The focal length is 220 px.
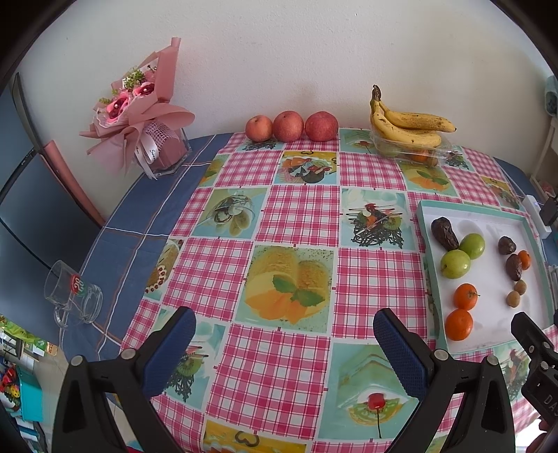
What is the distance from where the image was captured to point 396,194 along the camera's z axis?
31.8 cm

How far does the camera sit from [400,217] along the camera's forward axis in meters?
0.297

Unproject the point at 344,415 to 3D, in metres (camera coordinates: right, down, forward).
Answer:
(0.064, 0.177, 0.164)

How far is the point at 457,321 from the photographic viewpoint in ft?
0.559

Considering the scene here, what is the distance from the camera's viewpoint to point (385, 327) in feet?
0.290

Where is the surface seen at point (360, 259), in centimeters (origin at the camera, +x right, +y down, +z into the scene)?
(10.2, 1.9, 26.9)

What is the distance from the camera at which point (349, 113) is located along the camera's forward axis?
44.3cm

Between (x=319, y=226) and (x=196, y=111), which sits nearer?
(x=319, y=226)

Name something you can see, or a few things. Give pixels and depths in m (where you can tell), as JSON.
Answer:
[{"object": "pink bouquet", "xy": [140, 112], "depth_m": 0.282}, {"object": "glass mug", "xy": [72, 291]}, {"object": "clear fruit box", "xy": [405, 152]}]

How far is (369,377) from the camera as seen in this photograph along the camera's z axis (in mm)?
185

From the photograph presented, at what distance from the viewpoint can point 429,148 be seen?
0.305 meters

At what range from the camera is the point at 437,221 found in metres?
0.248

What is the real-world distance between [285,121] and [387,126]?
22.2cm

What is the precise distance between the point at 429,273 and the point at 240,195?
32.9 cm

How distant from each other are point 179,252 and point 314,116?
0.390 meters

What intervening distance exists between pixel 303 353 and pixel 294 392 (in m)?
0.047

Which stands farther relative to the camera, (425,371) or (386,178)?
(386,178)

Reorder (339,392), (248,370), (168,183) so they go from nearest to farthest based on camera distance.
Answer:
(339,392) → (248,370) → (168,183)
